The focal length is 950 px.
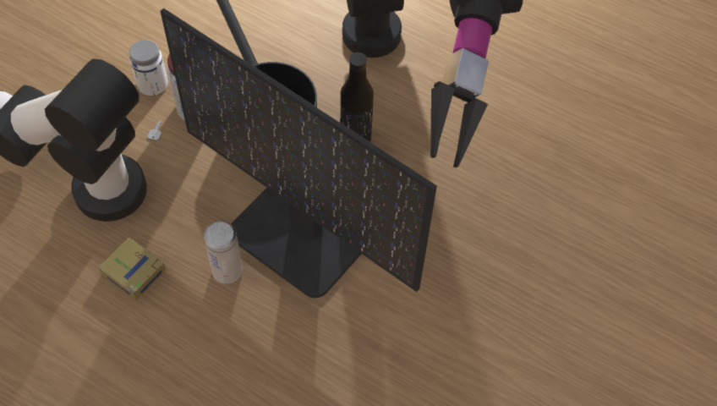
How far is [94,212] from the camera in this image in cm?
169.4

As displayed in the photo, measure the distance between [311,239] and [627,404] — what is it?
0.603 m

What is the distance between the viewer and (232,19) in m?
1.826

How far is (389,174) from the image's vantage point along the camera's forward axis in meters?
1.331

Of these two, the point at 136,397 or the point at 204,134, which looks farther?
the point at 204,134

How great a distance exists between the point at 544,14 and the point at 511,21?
0.237 feet

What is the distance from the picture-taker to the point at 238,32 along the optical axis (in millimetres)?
1818

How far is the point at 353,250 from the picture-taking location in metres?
1.689

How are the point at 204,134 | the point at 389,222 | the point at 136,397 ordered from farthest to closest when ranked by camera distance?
the point at 204,134, the point at 136,397, the point at 389,222

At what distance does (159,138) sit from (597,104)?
0.856 m

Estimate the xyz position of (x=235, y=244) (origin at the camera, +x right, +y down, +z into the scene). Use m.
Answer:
(-0.203, 0.069, 1.571)

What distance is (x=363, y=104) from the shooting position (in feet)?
5.564

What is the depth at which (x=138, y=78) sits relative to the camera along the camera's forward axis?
5.990 feet

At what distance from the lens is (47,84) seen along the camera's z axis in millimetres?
1881

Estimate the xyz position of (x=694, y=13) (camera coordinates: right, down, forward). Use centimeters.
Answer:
(70.9, -39.9, 201.2)

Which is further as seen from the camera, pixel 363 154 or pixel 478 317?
pixel 478 317

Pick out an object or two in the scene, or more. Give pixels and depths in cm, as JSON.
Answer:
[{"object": "monitor", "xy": [300, 172], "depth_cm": 151.3}, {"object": "box", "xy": [132, 268], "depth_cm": 164.1}]

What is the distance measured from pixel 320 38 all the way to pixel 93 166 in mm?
597
